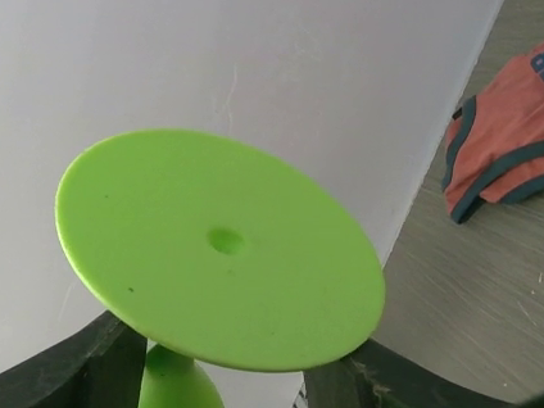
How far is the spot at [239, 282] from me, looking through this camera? About 10.4 centimetres
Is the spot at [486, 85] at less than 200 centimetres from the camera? Yes
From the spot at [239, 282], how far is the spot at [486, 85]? About 67.0 centimetres
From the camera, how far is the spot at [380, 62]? About 74.3 centimetres
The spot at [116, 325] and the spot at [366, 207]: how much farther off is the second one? About 69.8 centimetres
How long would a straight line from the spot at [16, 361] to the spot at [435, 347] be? About 60.4 centimetres
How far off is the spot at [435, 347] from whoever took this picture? About 64.2 centimetres
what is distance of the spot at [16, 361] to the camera About 71.9 centimetres
